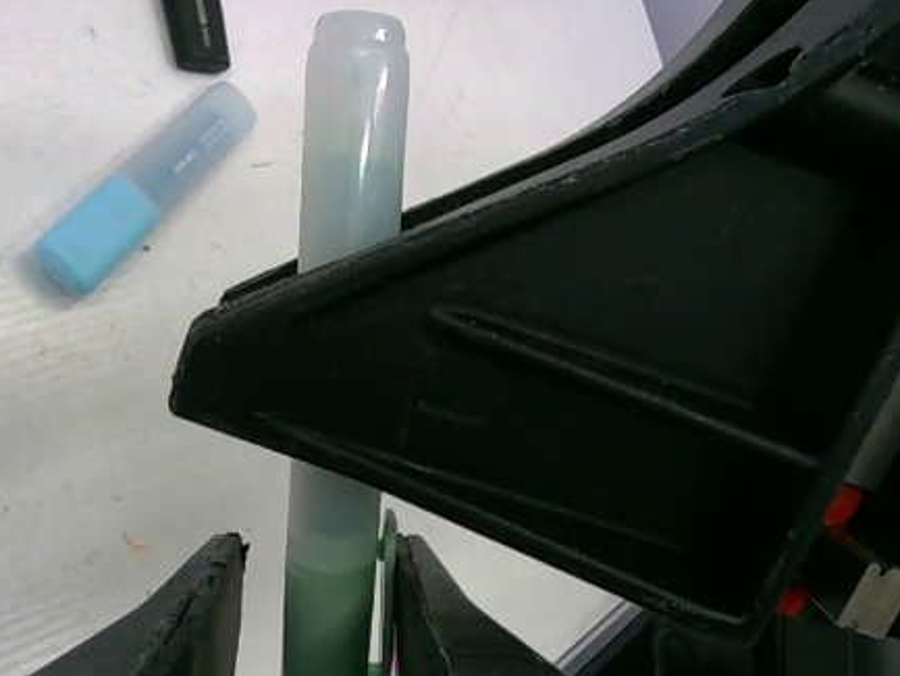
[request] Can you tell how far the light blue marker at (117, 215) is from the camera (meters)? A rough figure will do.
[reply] Approx. 0.28 meters.
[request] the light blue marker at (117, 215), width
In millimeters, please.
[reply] Approx. 25 millimeters.
